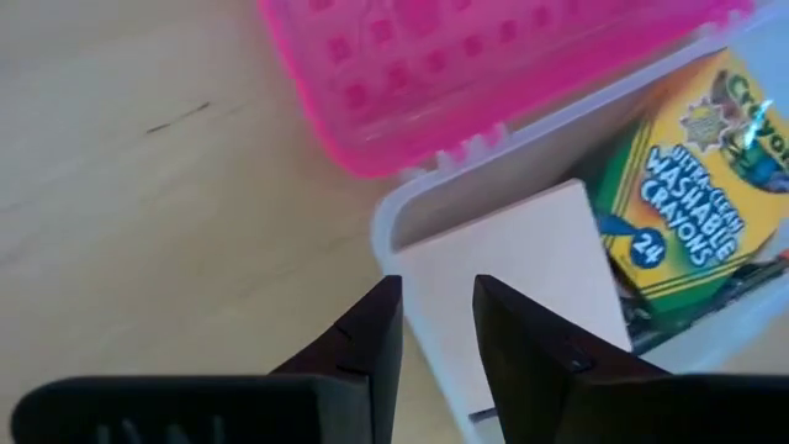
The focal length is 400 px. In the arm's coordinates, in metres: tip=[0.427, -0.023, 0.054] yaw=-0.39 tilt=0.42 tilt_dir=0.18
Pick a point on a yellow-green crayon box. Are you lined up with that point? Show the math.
Yellow-green crayon box: pixel (690, 185)
Spot straight below the gripper: (390, 267)
Error right in the picture ≈ 0.119 m
Error up in the picture ≈ 0.028 m
Picture right, in the arm's axes = (cos(yaw), sin(yaw)) = (cos(-0.39), sin(-0.39)) = (0.925, -0.380)
Picture up, in the arm's axes = (-sin(yaw), cos(yaw)) = (0.380, 0.925)
Move = error right × picture right + error up × picture up = 0.119 × (0.925, -0.380) + 0.028 × (0.380, 0.925) = (0.121, -0.019) m
Goal = tip + move = (0.427, -0.023) + (0.121, -0.019) = (0.548, -0.042) m
Distance to move = √(0.121² + (-0.019)²) = 0.122 m
Lined up (within 0.02 m)? 0.122 ≥ 0.02, so no
